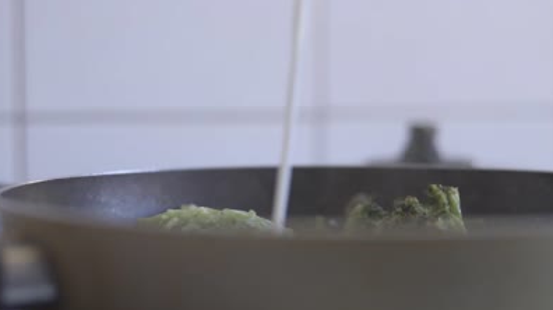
What is the distance between the camera and the broccoli floret seen at (408, 212)? No need to be exact. Use a full sentence.
Seen from the camera, the broccoli floret seen at (408, 212) lies at a depth of 57 cm.
So how long's the broccoli floret seen at (408, 212)? No need to be exact. Use a full sentence.
The estimate for the length of the broccoli floret seen at (408, 212) is 5 cm.
